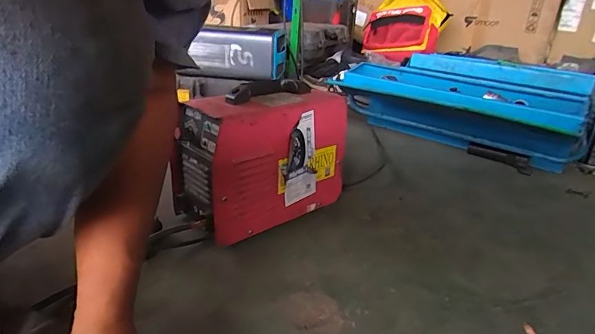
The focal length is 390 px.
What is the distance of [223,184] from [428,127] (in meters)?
0.651

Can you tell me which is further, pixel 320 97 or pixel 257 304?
pixel 320 97

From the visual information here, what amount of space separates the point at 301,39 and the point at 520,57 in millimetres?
1068

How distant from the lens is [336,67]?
1.517 metres

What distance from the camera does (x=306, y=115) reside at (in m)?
0.618

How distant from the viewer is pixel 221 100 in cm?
58.6

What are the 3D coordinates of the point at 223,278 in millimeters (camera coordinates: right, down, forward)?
(-101, 151, 532)

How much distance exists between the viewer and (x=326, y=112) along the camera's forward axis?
2.098 ft

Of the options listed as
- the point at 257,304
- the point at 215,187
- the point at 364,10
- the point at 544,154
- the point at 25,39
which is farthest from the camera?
the point at 364,10

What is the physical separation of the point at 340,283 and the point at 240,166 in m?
0.215

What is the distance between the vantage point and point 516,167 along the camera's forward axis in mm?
940

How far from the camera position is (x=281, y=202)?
2.094 feet

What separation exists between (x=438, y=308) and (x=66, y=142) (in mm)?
480

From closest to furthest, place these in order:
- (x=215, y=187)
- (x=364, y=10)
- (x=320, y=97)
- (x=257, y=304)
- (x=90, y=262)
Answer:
(x=90, y=262) → (x=257, y=304) → (x=215, y=187) → (x=320, y=97) → (x=364, y=10)

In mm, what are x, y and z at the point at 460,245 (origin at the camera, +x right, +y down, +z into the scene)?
(273, 131, 658)

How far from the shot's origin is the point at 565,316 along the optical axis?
49.5 cm

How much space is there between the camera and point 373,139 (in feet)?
3.508

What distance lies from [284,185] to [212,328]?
9.71 inches

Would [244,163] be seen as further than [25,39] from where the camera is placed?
Yes

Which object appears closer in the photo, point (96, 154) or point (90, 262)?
point (96, 154)

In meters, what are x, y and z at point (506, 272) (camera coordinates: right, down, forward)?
(0.310, 0.156, 0.583)

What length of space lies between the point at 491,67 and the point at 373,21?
67.5 cm

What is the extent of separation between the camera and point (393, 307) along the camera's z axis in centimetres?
50.2
